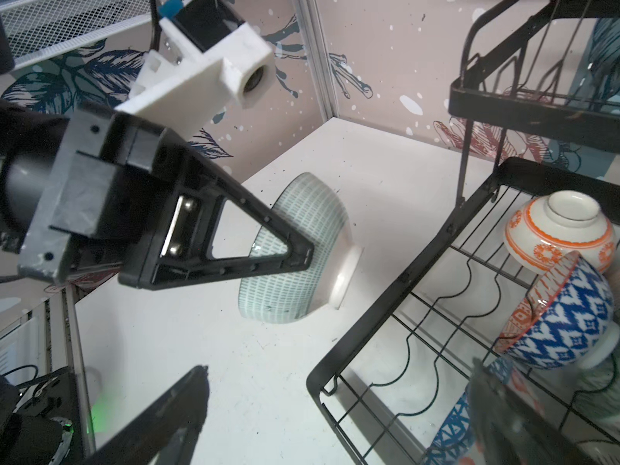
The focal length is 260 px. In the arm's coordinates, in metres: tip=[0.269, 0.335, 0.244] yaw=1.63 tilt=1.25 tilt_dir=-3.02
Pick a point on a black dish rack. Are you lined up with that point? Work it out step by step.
Black dish rack: pixel (380, 436)
Spot straight below the gripper: (381, 455)
Gap right in the image ≈ 0.001 m
Gap up in the image ≈ 0.013 m
Image right, in the arm's axes = (cos(yaw), sin(yaw)) = (cos(1.63), sin(1.63)) = (-0.059, 0.998)
Image up, in the arm's axes = (-sin(yaw), cos(yaw)) = (-0.998, -0.059)
Move = gap right * image right + gap up * image up = 0.001 * (-0.059, 0.998) + 0.013 * (-0.998, -0.059) = (-0.013, 0.000) m
Goal = tip + move = (0.269, 0.335) + (-0.013, 0.000) = (0.256, 0.335) m
Length of the move = sqrt((-0.013)^2 + 0.000^2) = 0.013 m
Lined up (within 0.02 m)? 0.013 < 0.02, so yes
